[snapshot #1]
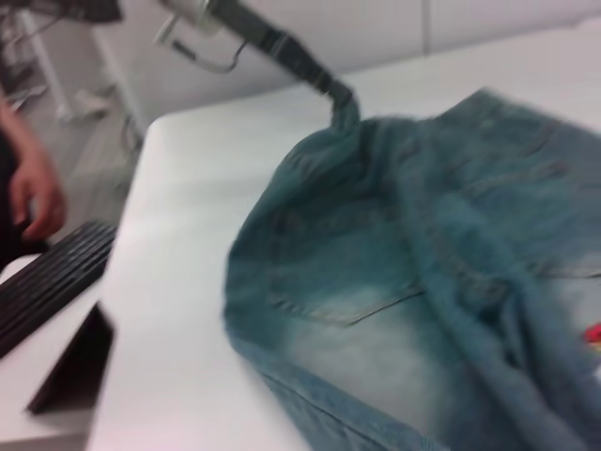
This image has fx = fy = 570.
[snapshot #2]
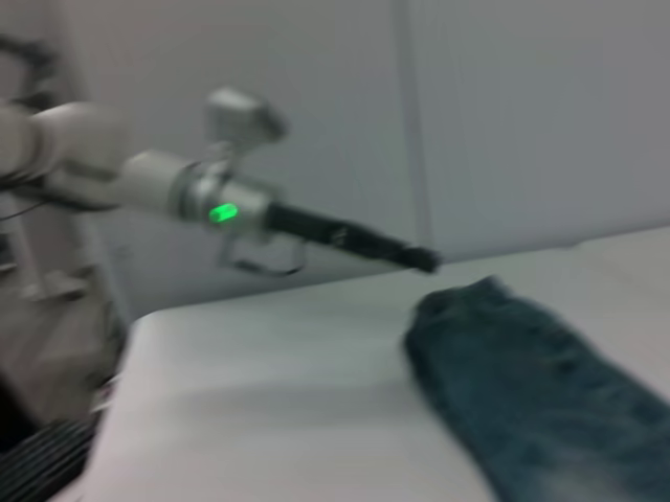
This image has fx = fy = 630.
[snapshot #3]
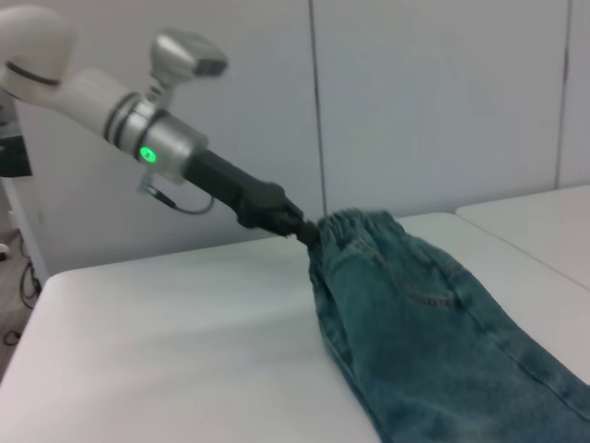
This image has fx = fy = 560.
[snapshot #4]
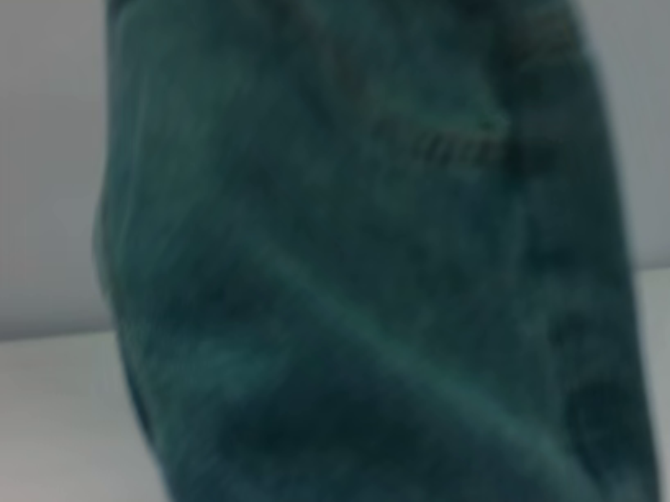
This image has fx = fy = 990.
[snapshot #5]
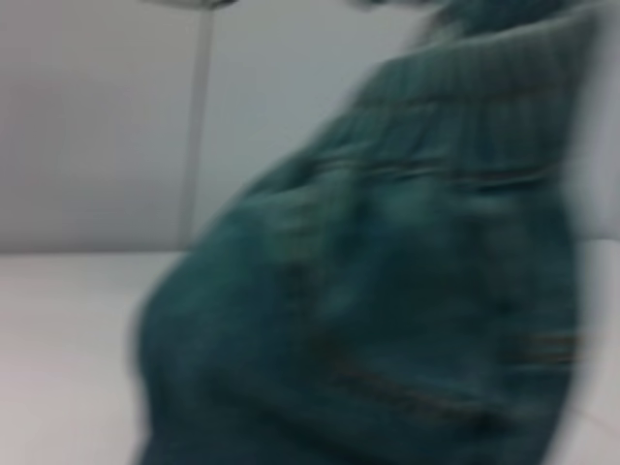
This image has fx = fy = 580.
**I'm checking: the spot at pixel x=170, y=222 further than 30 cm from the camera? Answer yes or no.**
yes

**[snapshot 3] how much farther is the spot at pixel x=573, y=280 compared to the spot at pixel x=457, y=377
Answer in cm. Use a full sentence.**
Compared with the spot at pixel x=457, y=377, the spot at pixel x=573, y=280 is farther from the lens by 15 cm.

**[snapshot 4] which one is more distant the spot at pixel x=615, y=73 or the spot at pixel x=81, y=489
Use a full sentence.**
Seen from the camera, of the spot at pixel x=615, y=73 and the spot at pixel x=81, y=489 the further one is the spot at pixel x=615, y=73.

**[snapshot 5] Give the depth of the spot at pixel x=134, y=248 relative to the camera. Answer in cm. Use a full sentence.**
Along the camera's viewing axis, the spot at pixel x=134, y=248 is 64 cm out.

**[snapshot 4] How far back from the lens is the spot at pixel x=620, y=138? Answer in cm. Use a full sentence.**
Judging by eye, the spot at pixel x=620, y=138 is 94 cm from the camera.

